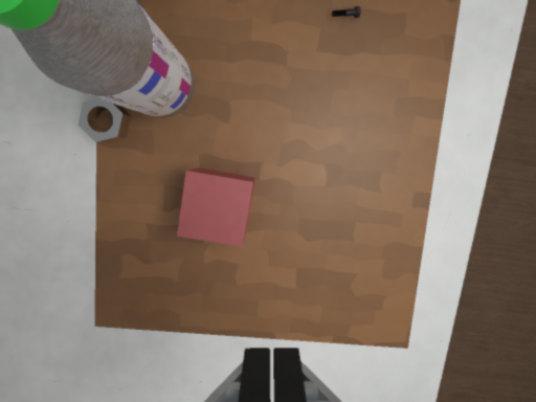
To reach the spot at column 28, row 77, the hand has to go left.
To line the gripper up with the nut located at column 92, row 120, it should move 14.5 centimeters left and 9.8 centimeters up.
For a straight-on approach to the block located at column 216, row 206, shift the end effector 4.0 centimeters left and 3.4 centimeters up.
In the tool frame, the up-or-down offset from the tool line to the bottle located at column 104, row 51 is 11.8 centimeters up.
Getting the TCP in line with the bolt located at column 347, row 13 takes 6.1 centimeters right and 18.2 centimeters up.
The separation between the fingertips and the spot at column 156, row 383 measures 24.5 centimeters.
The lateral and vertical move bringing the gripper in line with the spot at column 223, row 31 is 3.9 centimeters left and 16.9 centimeters up.
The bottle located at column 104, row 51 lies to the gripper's left.
